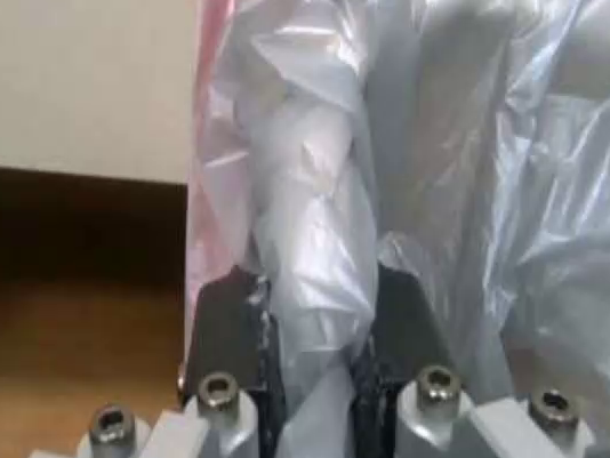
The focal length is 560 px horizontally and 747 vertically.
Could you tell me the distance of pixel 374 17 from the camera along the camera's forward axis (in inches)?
5.24

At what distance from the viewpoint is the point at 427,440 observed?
0.309ft

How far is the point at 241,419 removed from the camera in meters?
0.10

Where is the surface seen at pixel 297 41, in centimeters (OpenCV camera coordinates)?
(-0.2, -3.3, 13.1)

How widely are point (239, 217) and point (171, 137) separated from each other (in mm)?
196

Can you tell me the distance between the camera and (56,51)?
0.916 feet

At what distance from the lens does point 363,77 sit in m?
0.13

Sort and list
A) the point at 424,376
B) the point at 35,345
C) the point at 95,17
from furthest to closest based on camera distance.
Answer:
the point at 35,345 > the point at 95,17 > the point at 424,376

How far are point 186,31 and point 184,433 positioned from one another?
0.769 ft

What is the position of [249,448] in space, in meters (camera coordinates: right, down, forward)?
(-0.010, 0.029, 0.096)

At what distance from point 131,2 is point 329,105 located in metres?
0.19

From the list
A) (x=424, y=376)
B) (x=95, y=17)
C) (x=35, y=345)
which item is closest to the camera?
(x=424, y=376)

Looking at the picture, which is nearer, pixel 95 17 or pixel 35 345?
pixel 95 17

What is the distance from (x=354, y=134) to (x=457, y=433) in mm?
53

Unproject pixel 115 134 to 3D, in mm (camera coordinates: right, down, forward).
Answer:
(-107, -40, 305)

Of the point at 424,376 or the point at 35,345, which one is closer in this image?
the point at 424,376

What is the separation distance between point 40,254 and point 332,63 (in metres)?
0.53

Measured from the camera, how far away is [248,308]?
0.12 m

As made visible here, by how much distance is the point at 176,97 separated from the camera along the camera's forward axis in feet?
1.00

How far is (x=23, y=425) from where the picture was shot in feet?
1.42

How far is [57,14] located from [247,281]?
20.6cm

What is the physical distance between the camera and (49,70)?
0.925ft
